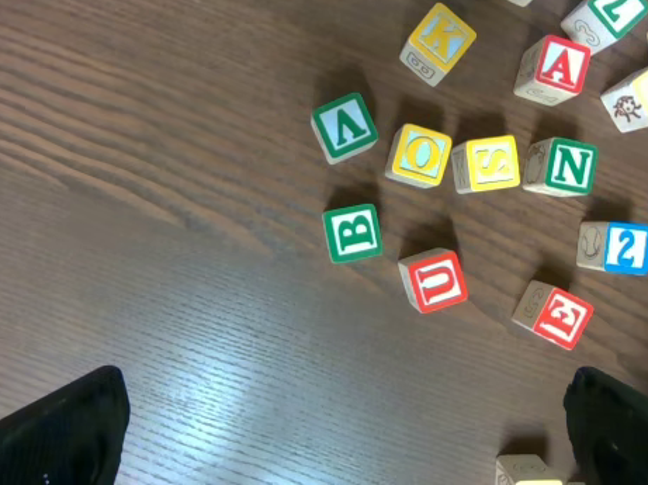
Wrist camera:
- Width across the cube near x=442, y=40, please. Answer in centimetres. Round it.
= 4
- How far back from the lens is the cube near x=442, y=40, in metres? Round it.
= 0.26
